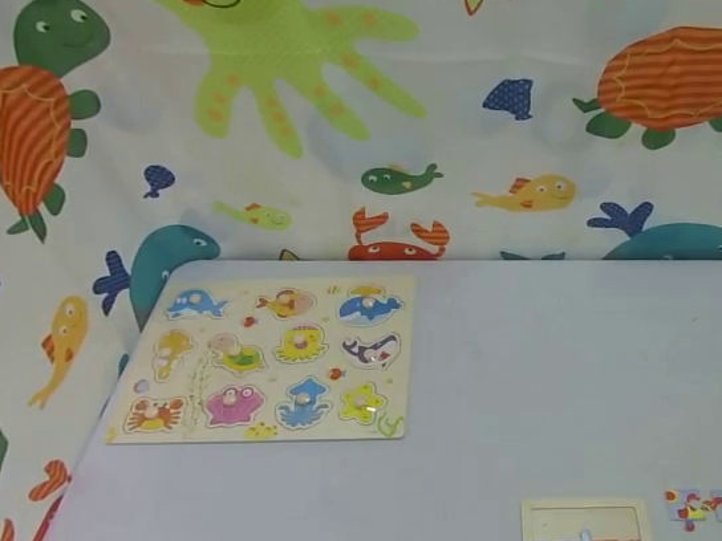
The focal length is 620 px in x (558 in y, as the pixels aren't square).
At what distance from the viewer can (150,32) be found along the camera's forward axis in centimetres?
57.5

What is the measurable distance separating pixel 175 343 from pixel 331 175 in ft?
0.87

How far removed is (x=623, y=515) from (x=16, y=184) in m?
0.59

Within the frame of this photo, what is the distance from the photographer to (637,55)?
49.6cm

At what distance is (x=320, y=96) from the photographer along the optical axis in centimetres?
59.6

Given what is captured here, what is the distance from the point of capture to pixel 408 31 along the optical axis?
521mm

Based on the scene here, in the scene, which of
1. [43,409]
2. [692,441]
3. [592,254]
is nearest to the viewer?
[692,441]

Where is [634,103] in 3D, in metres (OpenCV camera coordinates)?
(0.244, -0.167, 0.532)

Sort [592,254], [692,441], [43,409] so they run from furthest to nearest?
1. [592,254]
2. [43,409]
3. [692,441]

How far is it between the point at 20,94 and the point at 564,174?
485 mm

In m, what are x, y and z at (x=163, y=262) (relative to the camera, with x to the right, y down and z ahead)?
(-0.229, -0.009, 0.793)

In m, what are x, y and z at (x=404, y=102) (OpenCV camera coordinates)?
(0.041, -0.171, 0.584)

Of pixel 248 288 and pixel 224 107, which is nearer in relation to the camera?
pixel 224 107

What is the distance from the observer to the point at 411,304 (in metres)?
0.70

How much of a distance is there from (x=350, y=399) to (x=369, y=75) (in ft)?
1.12

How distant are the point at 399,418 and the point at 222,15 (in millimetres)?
418

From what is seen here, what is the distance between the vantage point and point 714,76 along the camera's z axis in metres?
0.50

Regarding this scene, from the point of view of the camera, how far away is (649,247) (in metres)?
0.68

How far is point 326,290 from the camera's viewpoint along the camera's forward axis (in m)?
0.74

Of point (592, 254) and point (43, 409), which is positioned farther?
point (592, 254)

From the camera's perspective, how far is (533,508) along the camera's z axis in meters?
0.52

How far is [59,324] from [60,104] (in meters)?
0.22
